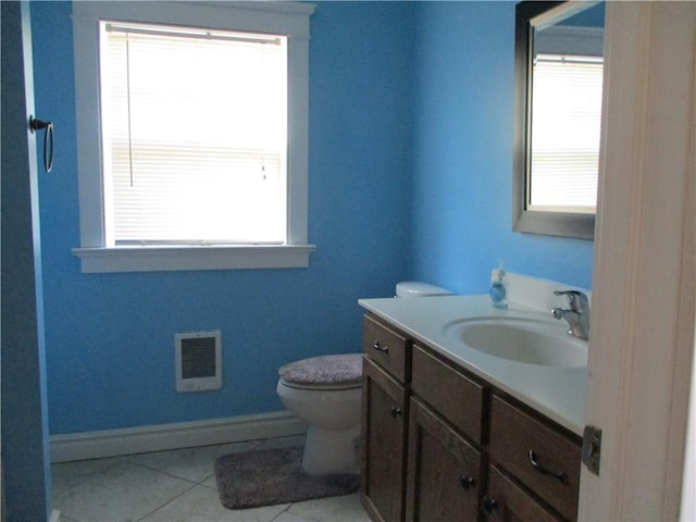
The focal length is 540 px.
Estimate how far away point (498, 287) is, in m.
1.83
